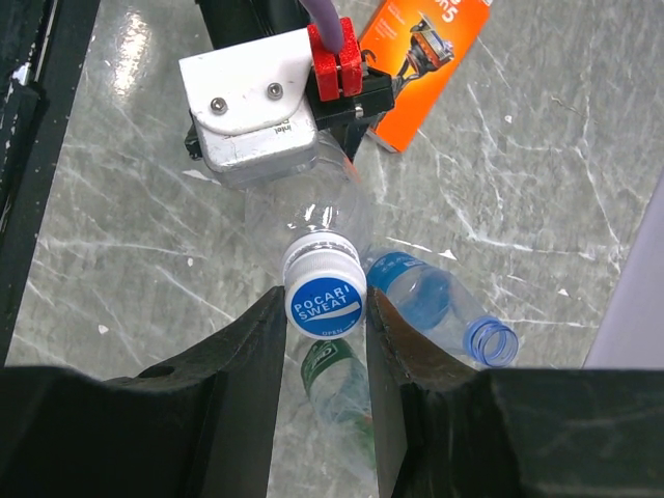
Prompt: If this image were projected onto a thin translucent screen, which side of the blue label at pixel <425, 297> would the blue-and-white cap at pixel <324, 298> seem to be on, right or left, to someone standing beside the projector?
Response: left

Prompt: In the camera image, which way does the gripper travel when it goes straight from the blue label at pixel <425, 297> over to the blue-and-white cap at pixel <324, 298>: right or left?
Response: left

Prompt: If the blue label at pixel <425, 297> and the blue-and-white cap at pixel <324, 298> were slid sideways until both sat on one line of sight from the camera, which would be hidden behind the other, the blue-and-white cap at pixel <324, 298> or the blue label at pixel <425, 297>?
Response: the blue label

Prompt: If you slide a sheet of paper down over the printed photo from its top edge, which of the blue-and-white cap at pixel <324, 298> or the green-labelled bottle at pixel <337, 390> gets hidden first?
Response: the blue-and-white cap

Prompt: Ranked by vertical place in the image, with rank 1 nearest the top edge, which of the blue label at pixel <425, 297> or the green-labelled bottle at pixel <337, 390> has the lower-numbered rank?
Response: the blue label

